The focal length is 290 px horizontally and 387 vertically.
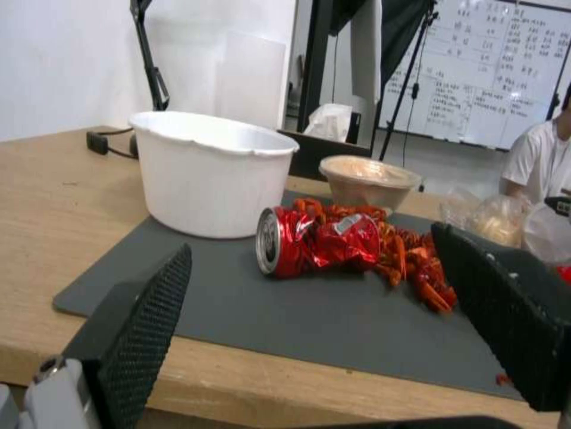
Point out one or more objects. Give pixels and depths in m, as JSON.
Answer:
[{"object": "can", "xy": [315, 241], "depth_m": 0.303}]

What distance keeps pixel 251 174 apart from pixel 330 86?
2414 millimetres

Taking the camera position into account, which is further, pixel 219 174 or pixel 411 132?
pixel 411 132

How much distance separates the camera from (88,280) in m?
0.244

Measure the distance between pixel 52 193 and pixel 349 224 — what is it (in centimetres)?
38.5

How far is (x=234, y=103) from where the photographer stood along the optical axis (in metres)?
0.726

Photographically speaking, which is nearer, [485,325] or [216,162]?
[485,325]

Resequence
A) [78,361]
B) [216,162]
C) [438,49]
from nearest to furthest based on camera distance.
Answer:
1. [78,361]
2. [216,162]
3. [438,49]

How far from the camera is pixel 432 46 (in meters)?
2.304

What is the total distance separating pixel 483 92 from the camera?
7.821 ft

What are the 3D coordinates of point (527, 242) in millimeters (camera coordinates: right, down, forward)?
(399, 31, 470)

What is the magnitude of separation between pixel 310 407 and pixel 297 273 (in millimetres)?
129

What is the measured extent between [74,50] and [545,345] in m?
0.963

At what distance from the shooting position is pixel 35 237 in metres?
0.288

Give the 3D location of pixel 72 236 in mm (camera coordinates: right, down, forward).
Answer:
(-225, 16, 302)

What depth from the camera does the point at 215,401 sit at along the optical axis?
17.9 centimetres

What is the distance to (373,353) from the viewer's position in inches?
9.00

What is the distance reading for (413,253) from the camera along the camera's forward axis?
35.0 cm
